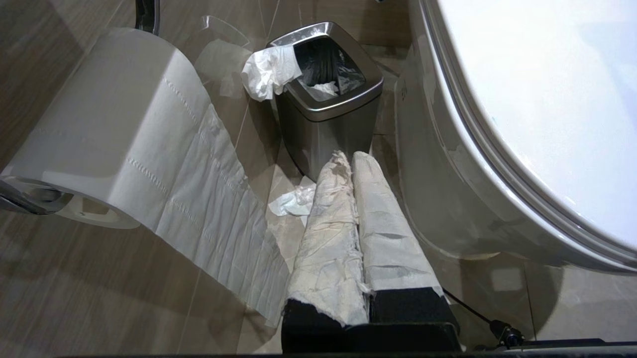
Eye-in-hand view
Estimate, in the real 3D scene, the distance from the toilet bowl @ (448, 199) to the toilet paper roll @ (115, 130). A rough figure will do.
=> 50 centimeters
In this image, is the point at (45, 179) over 21 centimeters away from the camera?
=> no
Does the toilet paper roll @ (115, 130) appear closer to the camera than the toilet bowl @ (448, 199) in this picture?
=> yes
